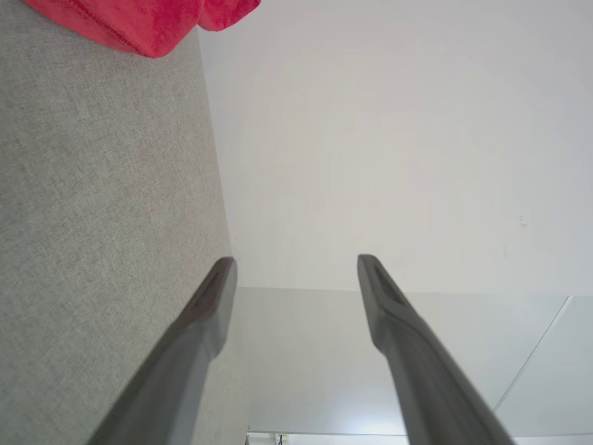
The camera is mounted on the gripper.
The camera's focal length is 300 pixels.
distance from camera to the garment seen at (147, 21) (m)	0.166
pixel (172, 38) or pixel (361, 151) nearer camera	pixel (172, 38)
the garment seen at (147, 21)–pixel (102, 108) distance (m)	0.056
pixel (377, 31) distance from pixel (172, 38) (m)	0.423
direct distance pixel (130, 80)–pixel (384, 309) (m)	0.219
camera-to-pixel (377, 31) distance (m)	0.494
